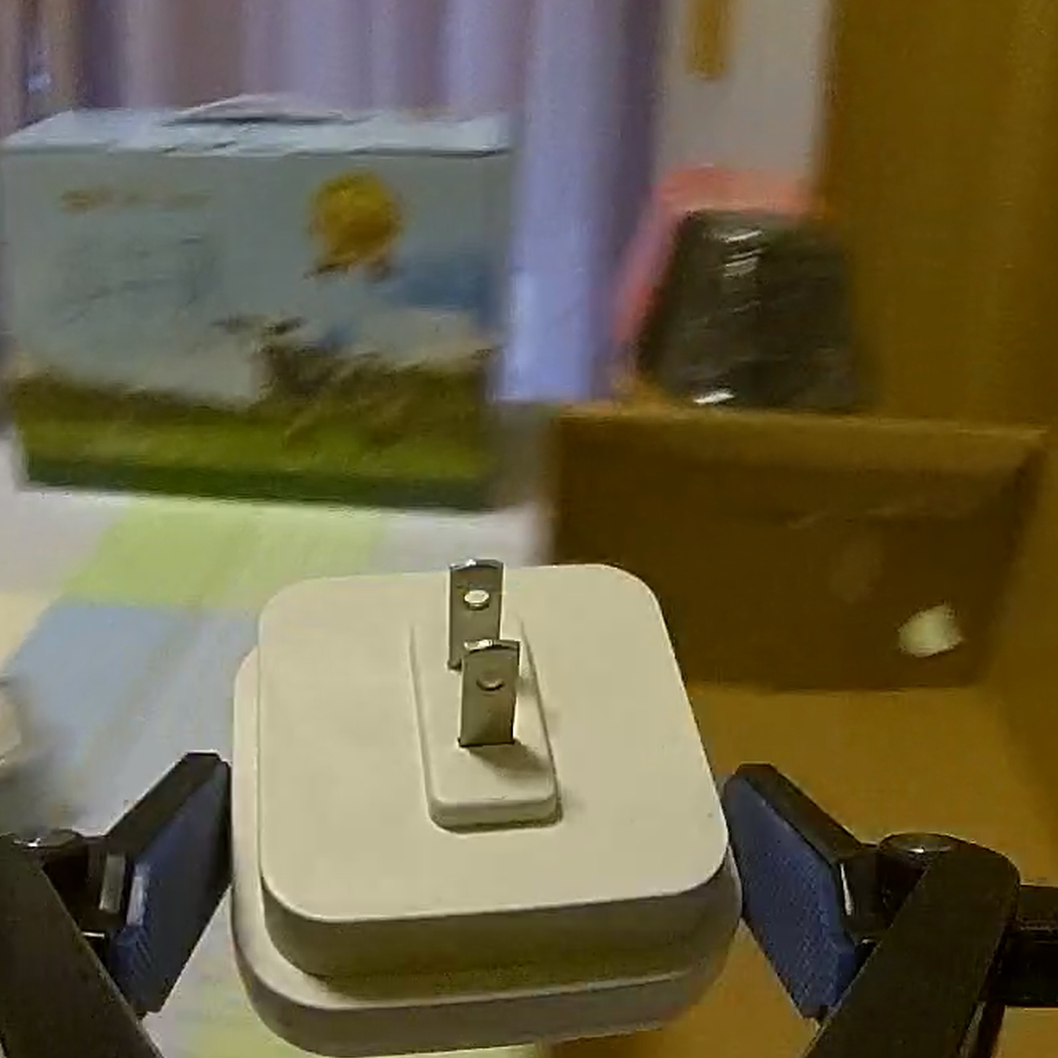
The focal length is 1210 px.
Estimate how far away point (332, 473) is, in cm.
64.9
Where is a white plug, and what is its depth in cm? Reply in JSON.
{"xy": [478, 818], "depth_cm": 12.1}
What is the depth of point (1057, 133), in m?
0.705
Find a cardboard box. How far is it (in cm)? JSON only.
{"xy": [238, 305], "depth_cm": 60.7}
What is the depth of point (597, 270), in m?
1.553
